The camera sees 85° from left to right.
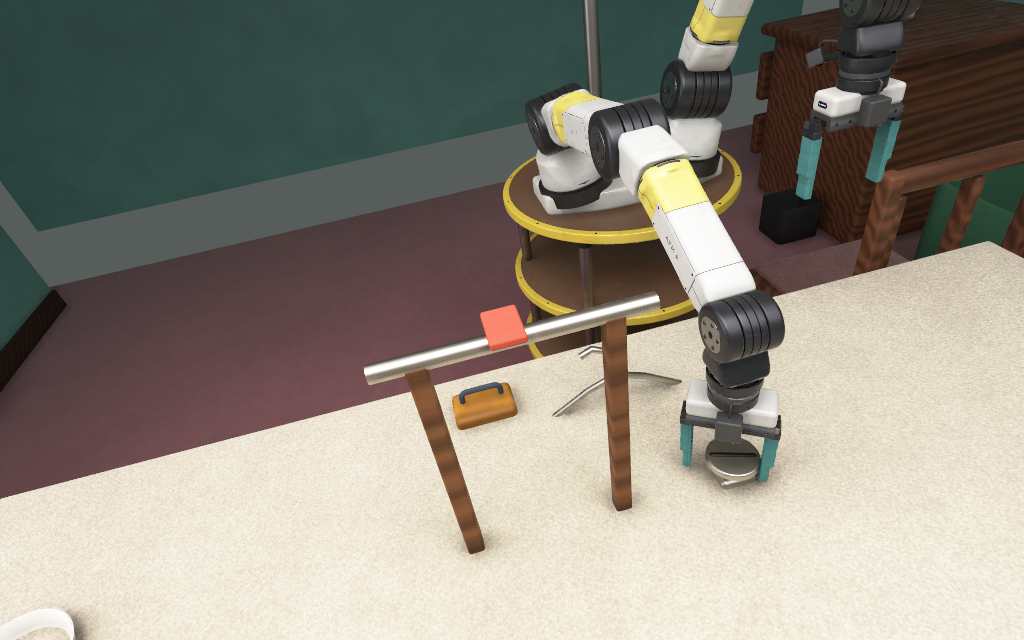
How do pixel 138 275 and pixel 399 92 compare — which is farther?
pixel 399 92

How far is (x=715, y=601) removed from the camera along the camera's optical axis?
69.3cm

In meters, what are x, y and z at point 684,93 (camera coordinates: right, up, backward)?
(0.361, 0.474, -1.173)

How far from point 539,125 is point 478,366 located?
1.286 meters

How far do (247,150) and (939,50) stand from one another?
13.719 feet

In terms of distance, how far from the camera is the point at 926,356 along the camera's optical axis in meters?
0.955

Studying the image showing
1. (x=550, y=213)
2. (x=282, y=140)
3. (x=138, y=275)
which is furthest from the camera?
(x=282, y=140)

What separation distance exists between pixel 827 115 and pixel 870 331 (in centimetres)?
43.6

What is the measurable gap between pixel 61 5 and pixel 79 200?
4.364 feet

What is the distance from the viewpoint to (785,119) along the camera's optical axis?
273.2cm

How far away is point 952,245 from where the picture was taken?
4.111 feet

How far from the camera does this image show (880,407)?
34.88 inches

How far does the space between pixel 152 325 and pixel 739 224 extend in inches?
120.57

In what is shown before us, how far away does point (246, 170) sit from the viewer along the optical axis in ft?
14.137

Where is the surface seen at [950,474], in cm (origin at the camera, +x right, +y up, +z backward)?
(61.0, -21.5, -77.9)

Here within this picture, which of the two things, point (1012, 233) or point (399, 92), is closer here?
point (1012, 233)

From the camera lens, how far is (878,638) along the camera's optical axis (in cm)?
63.5

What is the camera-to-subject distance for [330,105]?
4.174m

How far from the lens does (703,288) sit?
2.169 feet

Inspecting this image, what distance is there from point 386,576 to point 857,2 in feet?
3.232

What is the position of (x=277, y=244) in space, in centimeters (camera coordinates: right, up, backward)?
(-144.4, 46.5, -344.9)

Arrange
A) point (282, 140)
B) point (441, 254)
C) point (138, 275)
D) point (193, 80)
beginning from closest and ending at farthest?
point (441, 254), point (138, 275), point (193, 80), point (282, 140)

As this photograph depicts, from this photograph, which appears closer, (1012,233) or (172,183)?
(1012,233)
